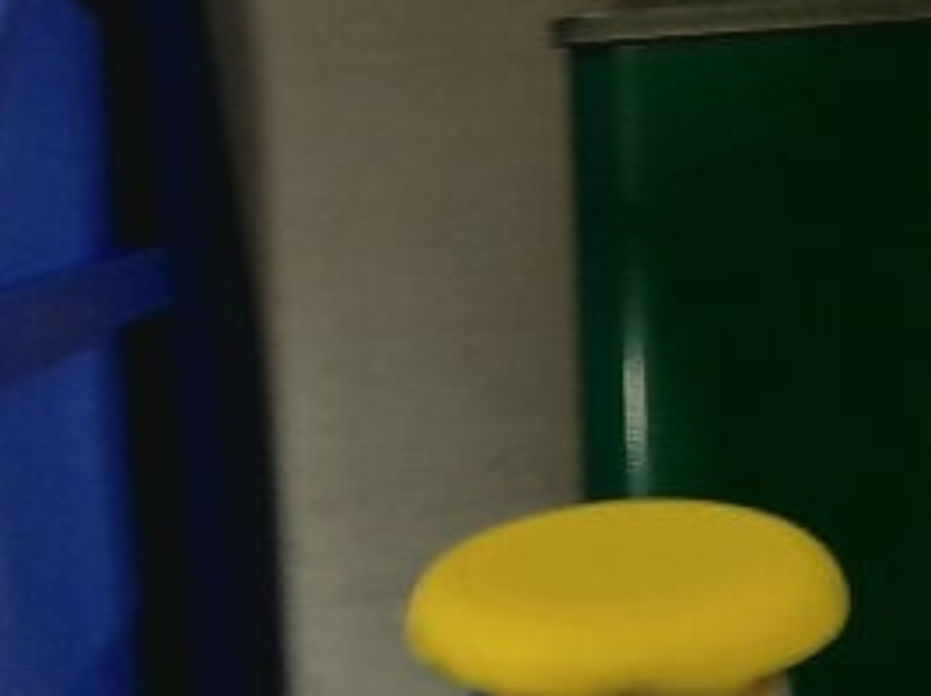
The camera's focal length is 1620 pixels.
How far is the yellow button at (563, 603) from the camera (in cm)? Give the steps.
True size ≈ 4.1 cm
Opposite edges: (411, 603), (845, 603)
Apparent size = 845 − 411 = 434 px
Depth = focal length × true size / apparent size = 1620 × 4.1 / 434 = 15.3 cm
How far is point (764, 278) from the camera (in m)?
0.301
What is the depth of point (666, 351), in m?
0.303
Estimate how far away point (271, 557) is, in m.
0.381
